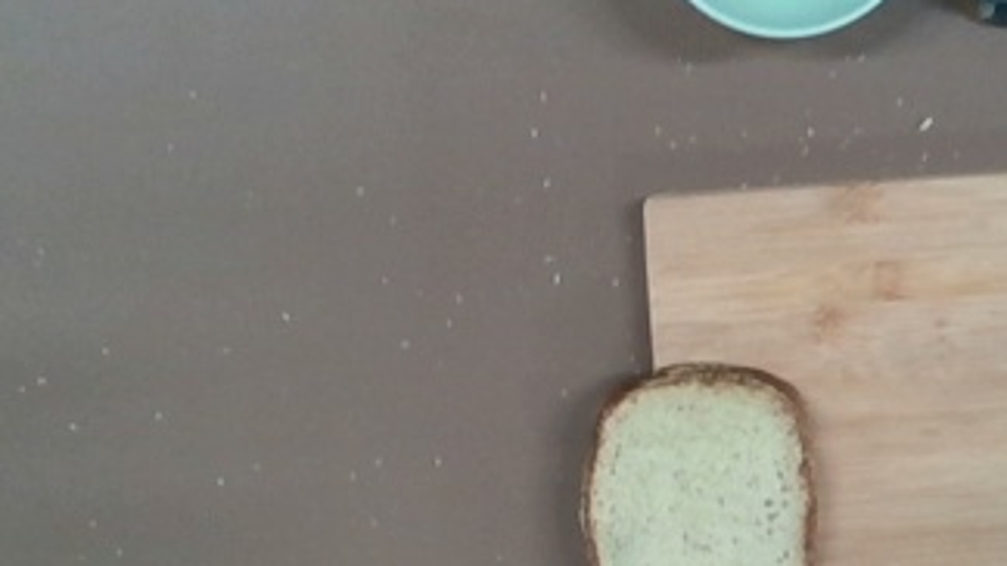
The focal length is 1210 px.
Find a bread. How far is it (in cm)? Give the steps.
Pixel: (697, 477)
Edges: (581, 516), (811, 503)
Apparent span = √((811 - 581)² + (516 - 503)²) = 230 px
Actual span ≈ 10.7 cm
Depth = focal length × actual span / apparent span = 1210 × 10.7 / 230 = 56.3 cm
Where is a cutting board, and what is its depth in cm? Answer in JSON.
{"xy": [946, 328], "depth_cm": 55.8}
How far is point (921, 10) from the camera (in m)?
0.540
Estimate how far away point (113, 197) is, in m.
0.564
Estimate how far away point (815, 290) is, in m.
0.556
